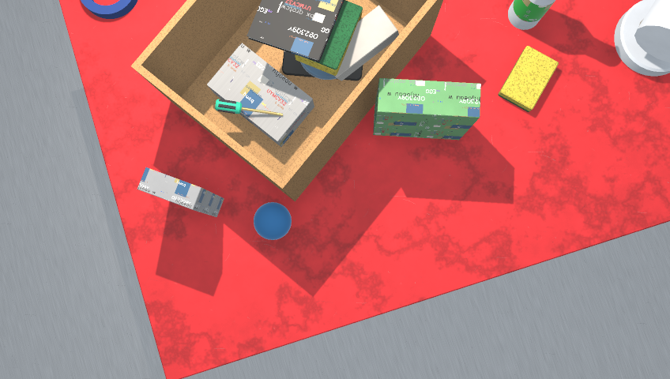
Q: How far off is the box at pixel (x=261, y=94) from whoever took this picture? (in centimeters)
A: 113.6
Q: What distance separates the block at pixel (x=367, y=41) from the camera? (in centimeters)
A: 106.2
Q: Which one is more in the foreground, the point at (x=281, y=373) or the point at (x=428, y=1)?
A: point at (x=428, y=1)
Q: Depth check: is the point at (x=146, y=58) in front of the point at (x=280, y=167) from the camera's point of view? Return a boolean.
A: true
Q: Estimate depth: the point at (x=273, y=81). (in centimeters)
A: 113.7
